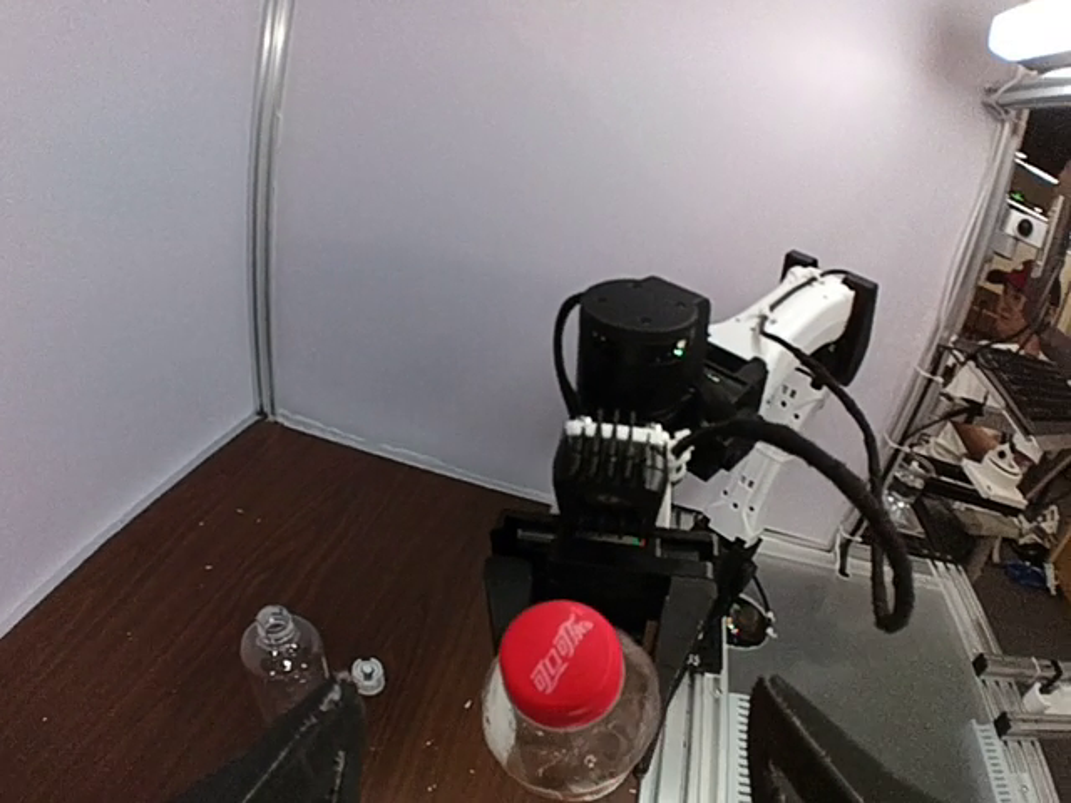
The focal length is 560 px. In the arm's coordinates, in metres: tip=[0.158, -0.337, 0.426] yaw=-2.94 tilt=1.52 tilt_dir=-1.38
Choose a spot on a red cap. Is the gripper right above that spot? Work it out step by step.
Red cap: at (563, 663)
Where the gripper would land: below the picture
Gap right in the picture ≈ 0.004 m
Gap up in the picture ≈ 0.023 m
Picture right, in the arm's axes = (cos(yaw), sin(yaw)) = (cos(-2.94), sin(-2.94)) = (-0.980, -0.200)
Picture up, in the arm's axes = (-sin(yaw), cos(yaw)) = (0.200, -0.980)
Move = gap right × picture right + gap up × picture up = 0.004 × (-0.980, -0.200) + 0.023 × (0.200, -0.980) = (0.001, -0.023) m
New position = tip + move = (0.158, -0.337) + (0.001, -0.023) = (0.159, -0.360) m
Distance to move = √(0.001² + (-0.023)²) = 0.023 m
Lined up (within 0.02 m)? 0.023 ≥ 0.02, so no
